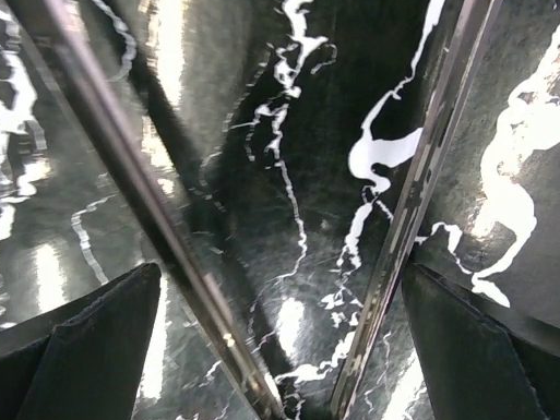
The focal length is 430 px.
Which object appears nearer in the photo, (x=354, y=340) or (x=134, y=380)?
(x=134, y=380)

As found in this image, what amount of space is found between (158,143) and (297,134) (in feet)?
0.15

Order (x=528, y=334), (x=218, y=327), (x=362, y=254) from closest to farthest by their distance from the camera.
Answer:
(x=528, y=334) < (x=362, y=254) < (x=218, y=327)

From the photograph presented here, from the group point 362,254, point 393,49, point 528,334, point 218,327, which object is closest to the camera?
point 528,334

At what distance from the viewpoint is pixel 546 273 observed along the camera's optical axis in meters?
0.14

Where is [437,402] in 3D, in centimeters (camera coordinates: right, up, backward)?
(4.4, -5.3, -11.6)

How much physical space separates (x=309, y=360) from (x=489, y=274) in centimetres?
7.9

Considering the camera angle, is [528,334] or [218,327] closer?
[528,334]

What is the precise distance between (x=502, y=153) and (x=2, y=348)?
0.14m

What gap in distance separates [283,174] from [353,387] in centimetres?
10.1

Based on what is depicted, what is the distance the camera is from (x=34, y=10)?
12.9cm

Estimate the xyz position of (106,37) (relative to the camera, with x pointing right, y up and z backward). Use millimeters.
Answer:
(-52, 52, -129)

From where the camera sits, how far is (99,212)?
0.518ft

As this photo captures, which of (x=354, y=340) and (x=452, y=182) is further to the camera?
(x=354, y=340)

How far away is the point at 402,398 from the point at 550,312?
0.07m

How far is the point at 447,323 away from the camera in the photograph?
0.11m

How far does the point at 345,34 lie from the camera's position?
0.12 metres

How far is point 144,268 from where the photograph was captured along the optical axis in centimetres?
14.0

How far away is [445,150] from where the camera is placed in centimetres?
13.1

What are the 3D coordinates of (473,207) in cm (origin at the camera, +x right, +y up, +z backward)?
(6.3, 0.1, -13.8)

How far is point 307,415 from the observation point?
0.632ft

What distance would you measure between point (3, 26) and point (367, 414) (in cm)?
20.0

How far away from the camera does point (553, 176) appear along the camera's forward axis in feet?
0.42
